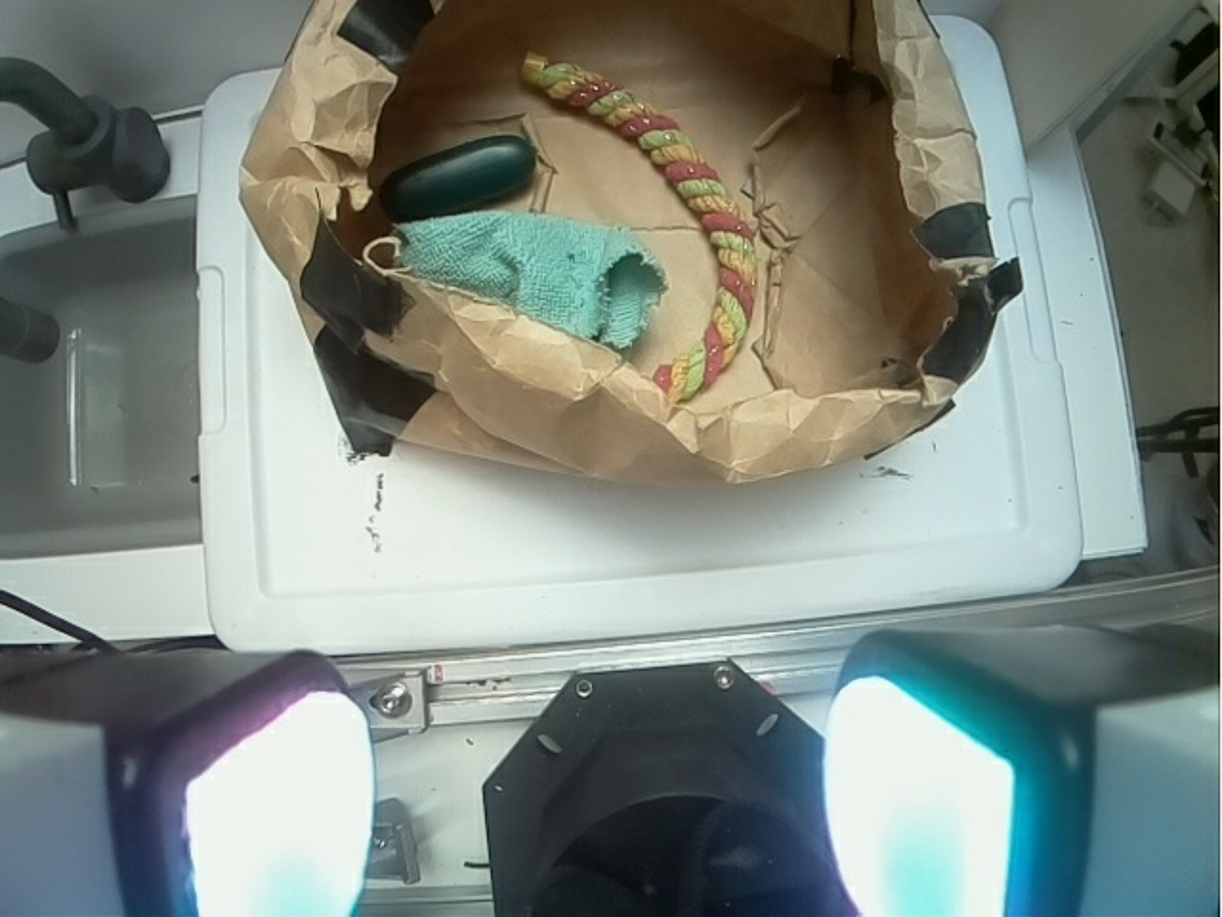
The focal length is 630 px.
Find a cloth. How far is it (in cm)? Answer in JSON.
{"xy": [535, 266], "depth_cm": 25.4}
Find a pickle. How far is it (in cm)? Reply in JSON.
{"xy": [453, 176], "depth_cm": 28.9}
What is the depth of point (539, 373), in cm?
19.2
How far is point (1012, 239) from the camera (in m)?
0.295
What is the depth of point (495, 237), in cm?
25.3
